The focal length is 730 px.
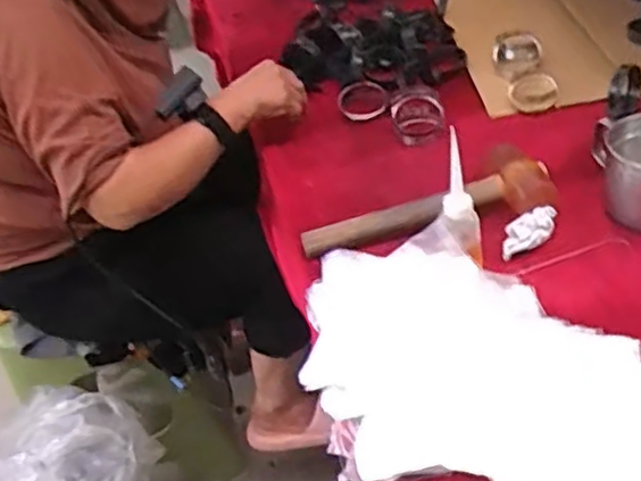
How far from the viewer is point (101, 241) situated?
44.10 inches

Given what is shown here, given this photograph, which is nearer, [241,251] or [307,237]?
[307,237]

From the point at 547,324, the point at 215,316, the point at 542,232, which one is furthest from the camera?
the point at 215,316

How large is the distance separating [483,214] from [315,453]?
0.85 m

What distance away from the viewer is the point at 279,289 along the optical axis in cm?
118.6

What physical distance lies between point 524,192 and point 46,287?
74.7 cm

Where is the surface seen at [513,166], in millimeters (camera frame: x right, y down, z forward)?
(232, -89, 859)

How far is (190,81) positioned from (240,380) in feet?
3.09

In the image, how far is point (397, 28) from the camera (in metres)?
1.22

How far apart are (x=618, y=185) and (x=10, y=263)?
2.817 feet

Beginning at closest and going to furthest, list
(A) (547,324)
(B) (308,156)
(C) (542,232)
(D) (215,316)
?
(A) (547,324)
(C) (542,232)
(B) (308,156)
(D) (215,316)

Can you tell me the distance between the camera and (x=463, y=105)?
111.4 centimetres

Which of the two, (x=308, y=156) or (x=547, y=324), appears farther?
(x=308, y=156)

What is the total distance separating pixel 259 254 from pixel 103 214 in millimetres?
253

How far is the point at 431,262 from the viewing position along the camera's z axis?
0.74 m

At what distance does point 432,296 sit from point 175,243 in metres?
0.53

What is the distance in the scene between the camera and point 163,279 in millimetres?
1168

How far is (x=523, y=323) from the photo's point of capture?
2.303 ft

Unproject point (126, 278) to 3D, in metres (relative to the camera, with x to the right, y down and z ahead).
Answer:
(-0.292, 0.060, 1.163)

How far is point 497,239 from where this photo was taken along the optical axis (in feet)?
2.67

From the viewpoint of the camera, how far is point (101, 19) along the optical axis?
116.6 cm

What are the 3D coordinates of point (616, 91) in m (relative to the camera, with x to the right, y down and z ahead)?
(0.425, -0.215, 1.014)

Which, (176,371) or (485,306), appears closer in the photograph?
(485,306)
